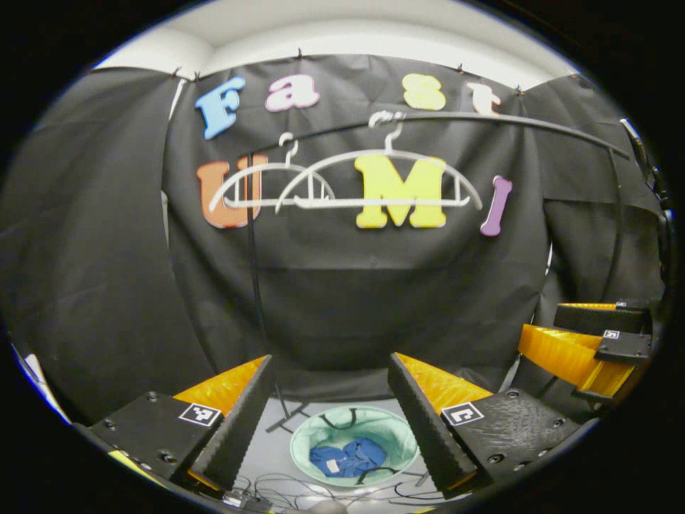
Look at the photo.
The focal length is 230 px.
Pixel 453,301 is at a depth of 812 millimetres.
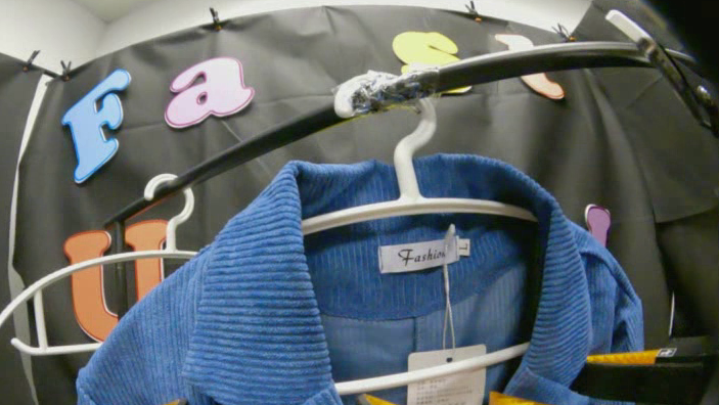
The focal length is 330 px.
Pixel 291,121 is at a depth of 206 millimetres.
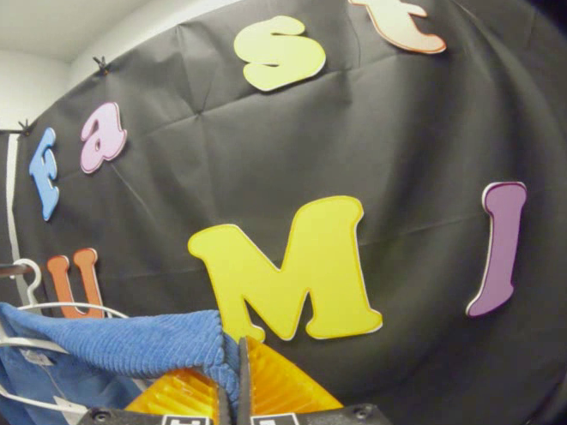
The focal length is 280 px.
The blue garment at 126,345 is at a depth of 105 millimetres.
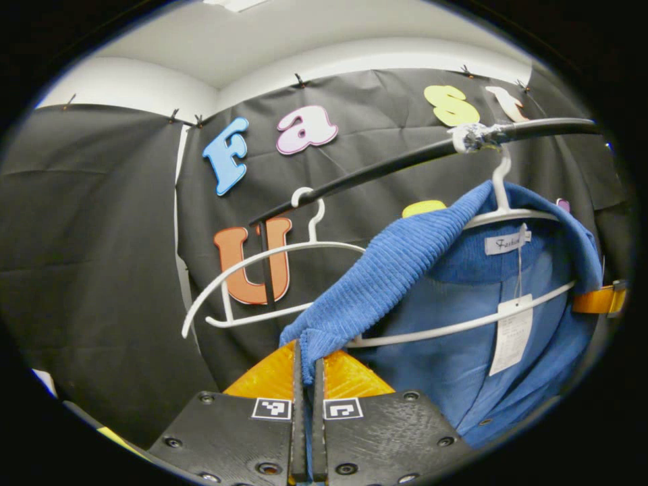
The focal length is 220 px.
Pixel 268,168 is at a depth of 651 millimetres.
